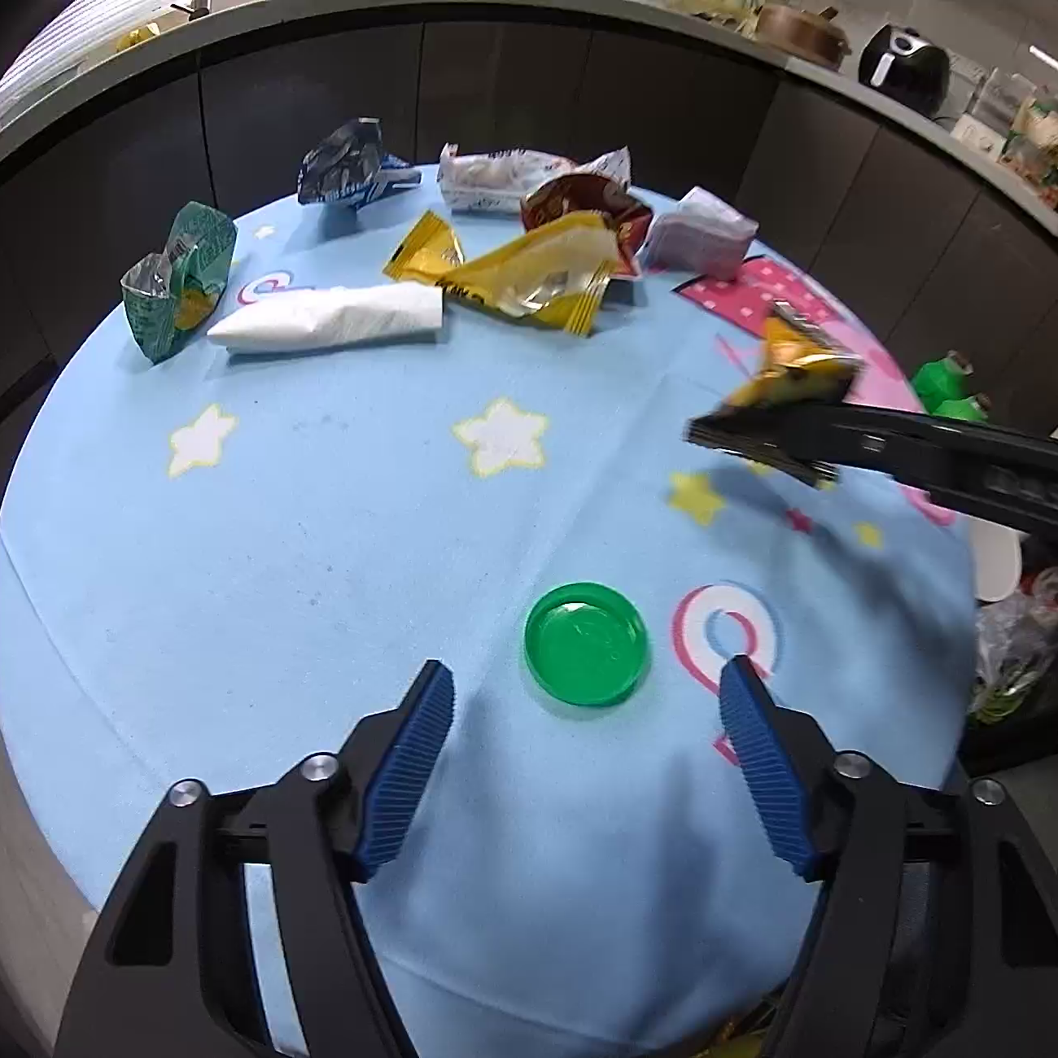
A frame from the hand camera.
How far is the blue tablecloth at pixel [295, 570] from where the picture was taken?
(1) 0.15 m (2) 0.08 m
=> 1
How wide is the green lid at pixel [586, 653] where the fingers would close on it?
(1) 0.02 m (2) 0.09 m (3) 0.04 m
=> 3
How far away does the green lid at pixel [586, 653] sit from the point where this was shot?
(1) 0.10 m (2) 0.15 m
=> 2
